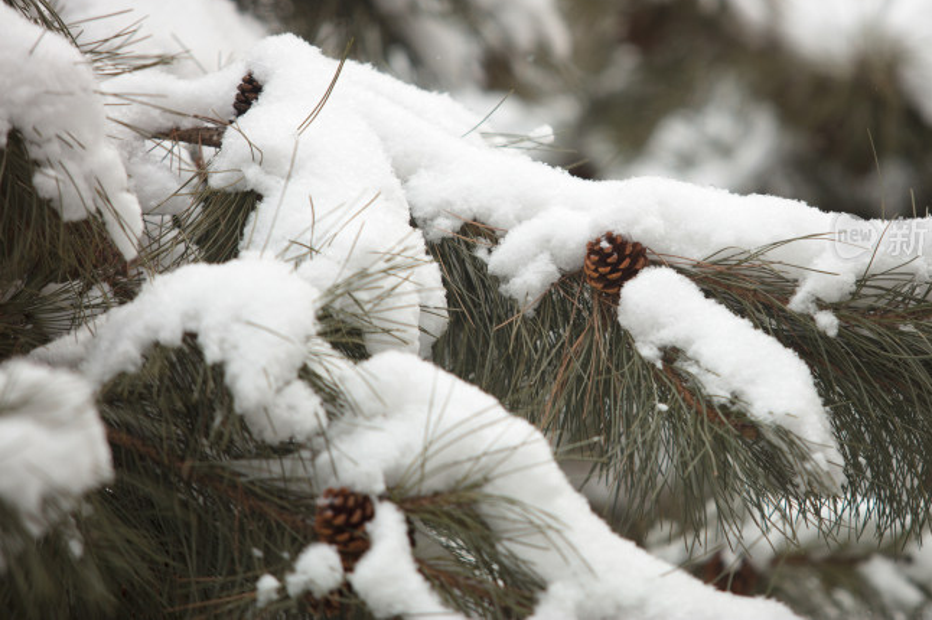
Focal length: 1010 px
Q1. Before I do anything, I need to know how wide the pine cone at x=344, y=524 is.
A1. 3.9 centimeters

Q2. If I'm looking through this camera, how far away is the pine cone at x=344, y=524?
A2. 67.7 centimeters

